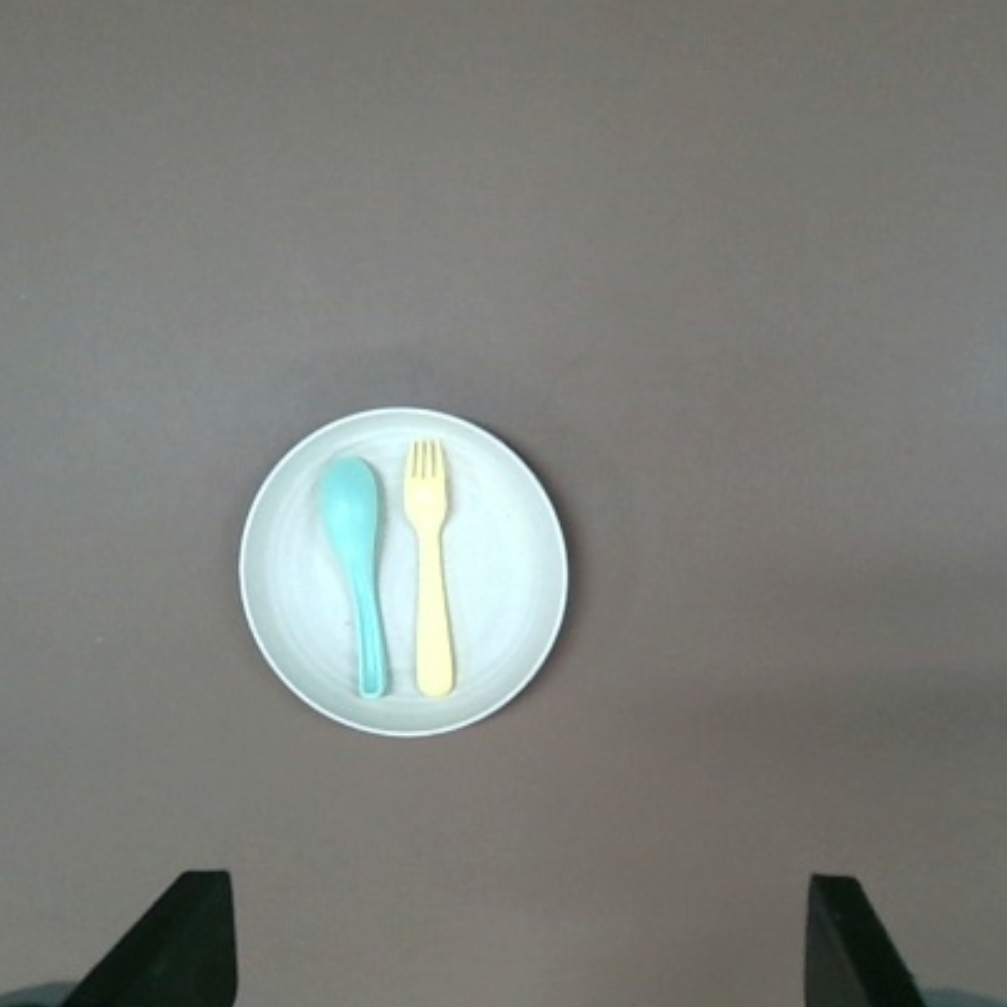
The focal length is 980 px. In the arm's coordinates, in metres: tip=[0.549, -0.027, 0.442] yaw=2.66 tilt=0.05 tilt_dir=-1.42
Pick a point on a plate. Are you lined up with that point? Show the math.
Plate: pixel (506, 558)
Going straight down, the gripper lands at: (587, 634)
Error right in the picture ≈ -0.049 m
Error up in the picture ≈ 0.048 m
Picture right, in the arm's axes = (cos(yaw), sin(yaw)) = (cos(2.66), sin(2.66)) = (-0.886, 0.463)
Picture up, in the arm's axes = (-sin(yaw), cos(yaw)) = (-0.463, -0.886)
Move = error right × picture right + error up × picture up = -0.049 × (-0.886, 0.463) + 0.048 × (-0.463, -0.886) = (0.021, -0.065) m
Goal = tip + move = (0.549, -0.027) + (0.021, -0.065) = (0.570, -0.092) m
Distance to move = √(0.021² + (-0.065)²) = 0.068 m
Lined up (within 0.02 m)? 0.068 ≥ 0.02, so no
